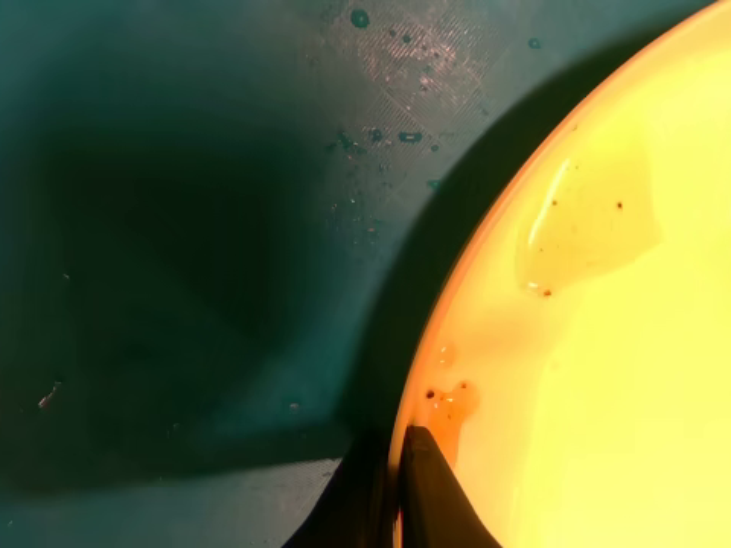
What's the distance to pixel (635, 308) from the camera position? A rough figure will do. 10 centimeters
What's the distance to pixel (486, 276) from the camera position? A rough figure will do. 9 centimeters
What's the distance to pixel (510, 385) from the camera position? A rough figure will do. 10 centimeters
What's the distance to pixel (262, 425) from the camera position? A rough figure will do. 10 centimeters
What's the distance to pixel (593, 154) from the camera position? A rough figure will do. 9 centimeters
